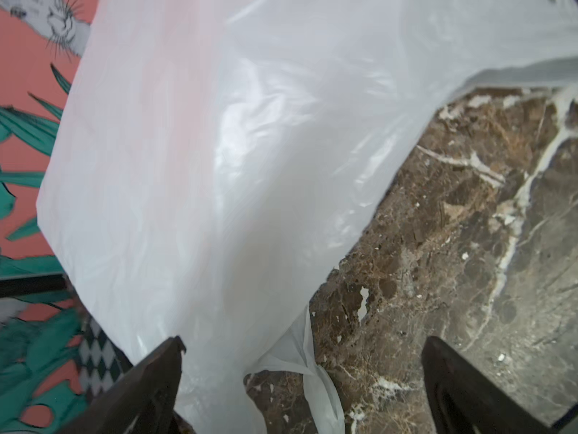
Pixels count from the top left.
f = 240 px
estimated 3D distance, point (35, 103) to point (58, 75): 2.5 inches
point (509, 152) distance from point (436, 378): 7.2 inches
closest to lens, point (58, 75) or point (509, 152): Point (509, 152)
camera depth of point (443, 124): 8.0 inches
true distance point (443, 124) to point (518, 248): 4.2 inches
